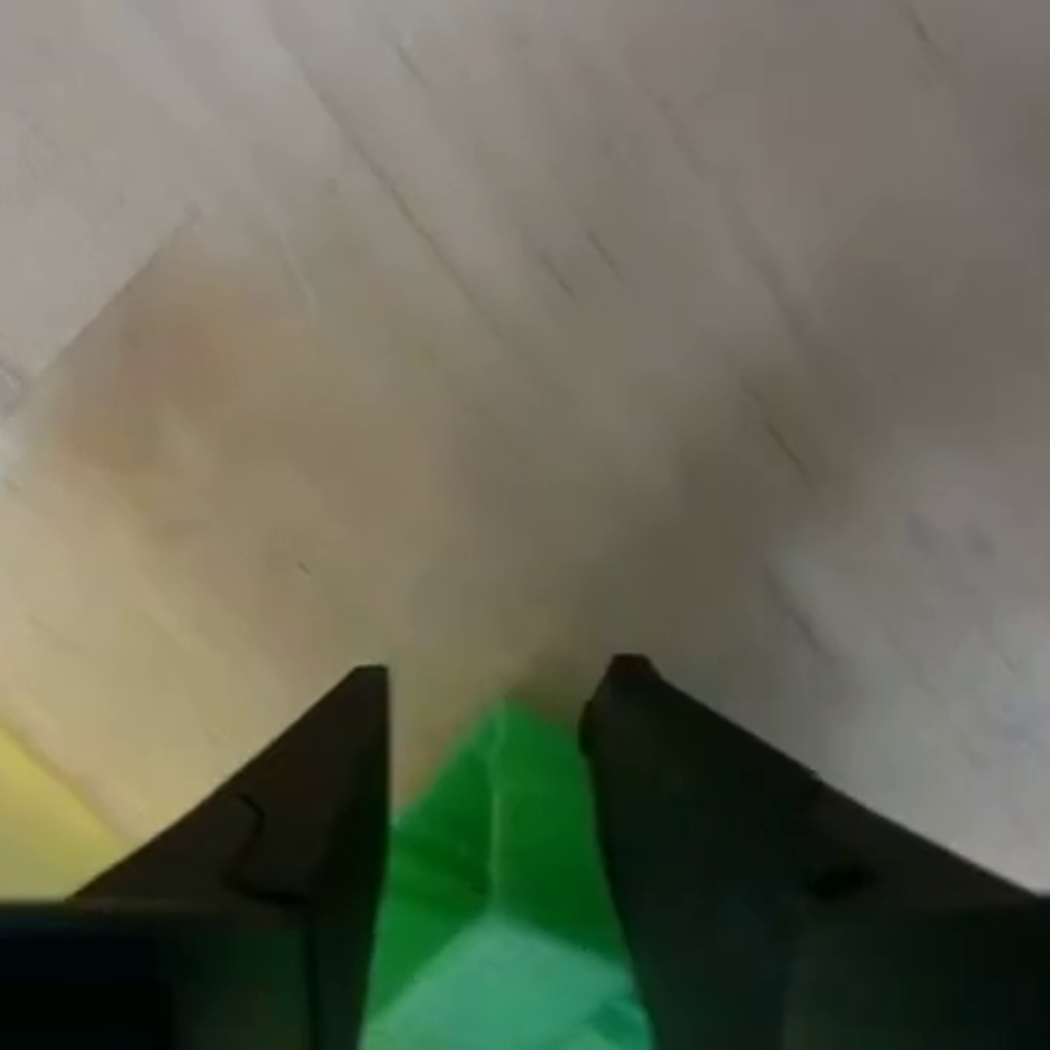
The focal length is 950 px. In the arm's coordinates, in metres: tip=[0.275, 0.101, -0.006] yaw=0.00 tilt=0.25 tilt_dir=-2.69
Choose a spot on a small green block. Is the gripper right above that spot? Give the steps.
Small green block: pixel (500, 873)
Going straight down, the gripper lands at: (494, 667)
Error right in the image ≈ 0.005 m
Error up in the image ≈ -0.004 m
Image right, in the arm's axes = (cos(yaw), sin(yaw)) = (cos(0.00), sin(0.00)) = (1.000, 0.000)
Image up, in the arm's axes = (-sin(yaw), cos(yaw)) = (0.000, 1.000)
Move = error right × image right + error up × image up = 0.005 × (1.000, 0.000) + (-0.004) × (0.000, 1.000) = (0.005, -0.004) m
Target = tip + move = (0.275, 0.101) + (0.005, -0.004) = (0.280, 0.097) m
Length of the move = √(0.005² + (-0.004)²) = 0.006 m
Lined up (within 0.02 m)? 0.006 < 0.02, so yes
